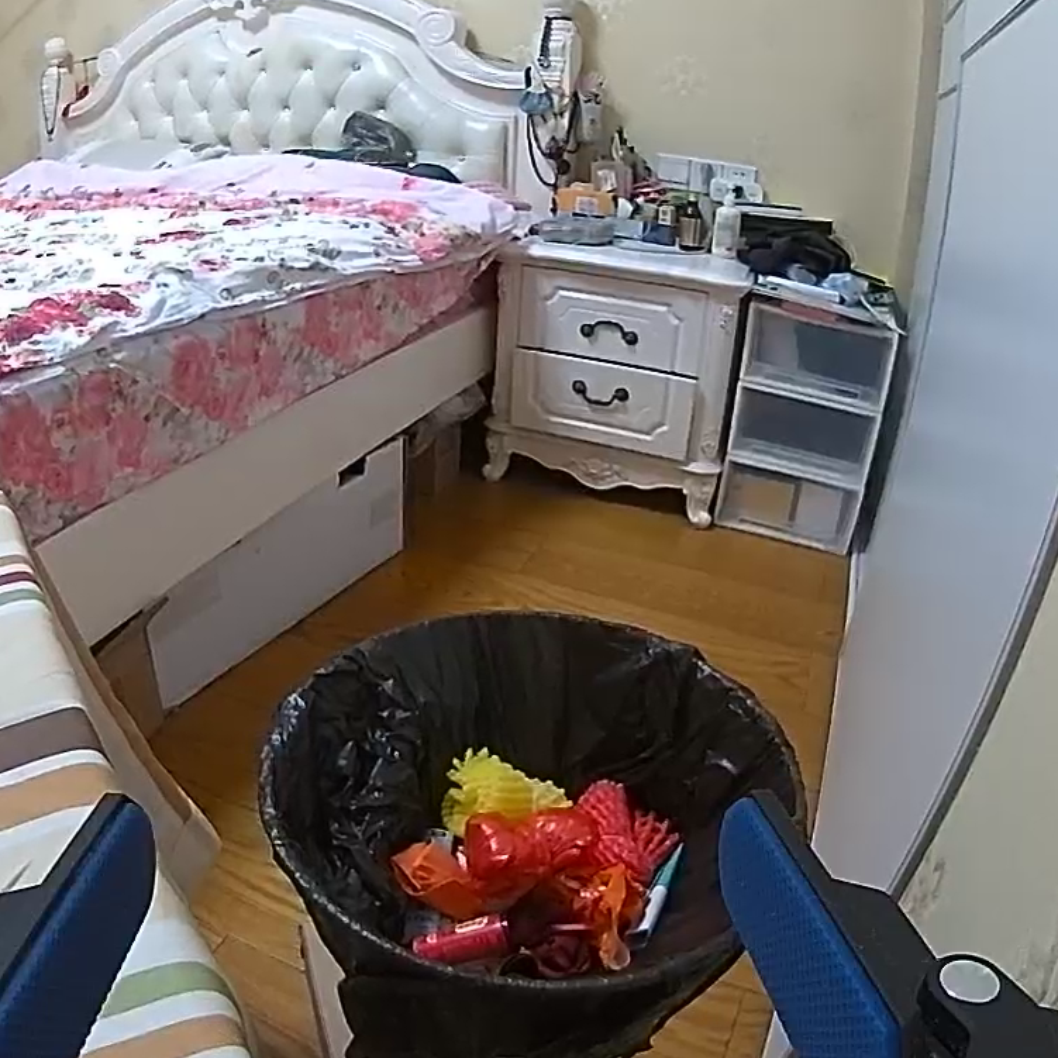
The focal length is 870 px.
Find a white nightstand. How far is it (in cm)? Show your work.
Location: (613, 335)
Endpoints: (496, 358), (729, 394)
Span in the image = sqrt((729 - 496)**2 + (394 - 358)**2) = 236 px
Real span ~ 51.3 cm
Distance = focal length * real span / span in the image = 870 * 51.3 / 236 = 189.1 cm
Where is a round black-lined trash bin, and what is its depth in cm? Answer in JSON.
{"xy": [574, 698], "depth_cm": 53.9}
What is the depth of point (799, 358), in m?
1.67
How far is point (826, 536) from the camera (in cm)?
179.2
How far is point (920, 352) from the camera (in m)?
1.19
